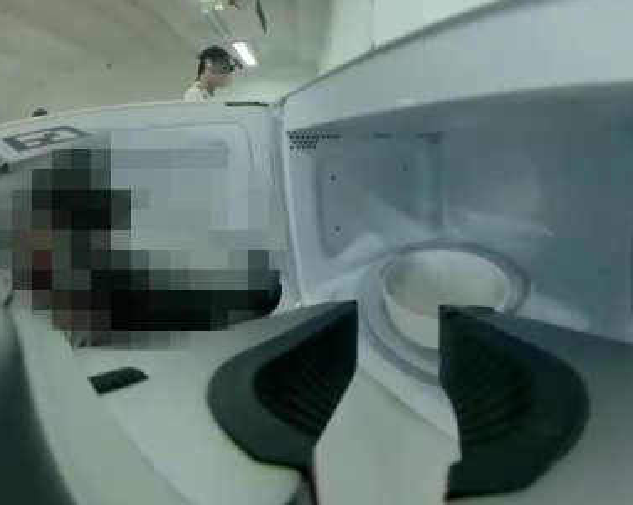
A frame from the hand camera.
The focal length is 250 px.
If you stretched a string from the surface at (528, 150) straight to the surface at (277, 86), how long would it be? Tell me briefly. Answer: roughly 490.5 cm
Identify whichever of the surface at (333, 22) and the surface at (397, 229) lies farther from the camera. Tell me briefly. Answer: Looks like the surface at (333, 22).
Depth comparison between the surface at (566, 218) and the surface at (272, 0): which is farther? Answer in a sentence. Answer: The surface at (272, 0) is deeper.
